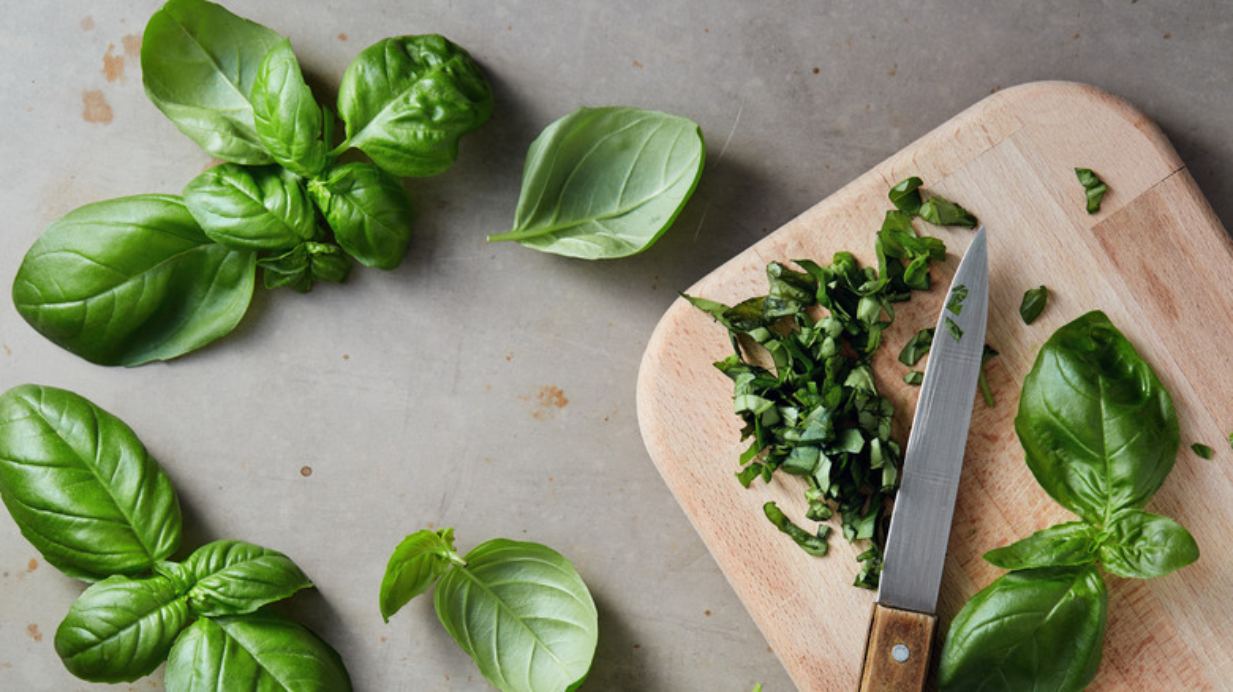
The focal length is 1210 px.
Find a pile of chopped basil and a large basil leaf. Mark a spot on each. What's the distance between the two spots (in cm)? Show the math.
Pile of chopped basil: at (829, 378), depth ≈ 34.0 cm
Large basil leaf: at (133, 283), depth ≈ 36.3 cm
Gap across the image ≈ 20.6 cm
Depth gap = 36.3 - 34.0 = 2.3 cm
Total distance = √(gap across the image² + depth gap²) = √(20.6² + 2.3²) = 20.7 cm
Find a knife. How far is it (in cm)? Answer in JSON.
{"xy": [930, 485], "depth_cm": 33.8}
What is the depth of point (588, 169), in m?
0.361
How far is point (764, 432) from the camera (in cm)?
34.4
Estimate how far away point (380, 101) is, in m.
0.354
